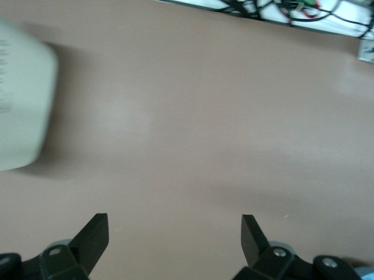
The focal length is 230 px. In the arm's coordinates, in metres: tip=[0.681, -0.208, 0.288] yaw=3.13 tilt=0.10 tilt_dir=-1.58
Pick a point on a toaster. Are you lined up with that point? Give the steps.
Toaster: pixel (24, 96)
Going straight down, the gripper lands at: (184, 175)
Error right in the image ≈ -0.262 m
Error up in the image ≈ 0.144 m
Image right, in the arm's axes = (cos(yaw), sin(yaw)) = (cos(3.13), sin(3.13)) = (-1.000, 0.012)
Image up, in the arm's axes = (-sin(yaw), cos(yaw)) = (-0.012, -1.000)
Move = error right × image right + error up × image up = -0.262 × (-1.000, 0.012) + 0.144 × (-0.012, -1.000) = (0.260, -0.147) m
Target = tip + move = (0.681, -0.208) + (0.260, -0.147) = (0.941, -0.355) m
Distance to move = √(0.260² + (-0.147)²) = 0.299 m
Lined up (within 0.02 m)? 0.299 ≥ 0.02, so no
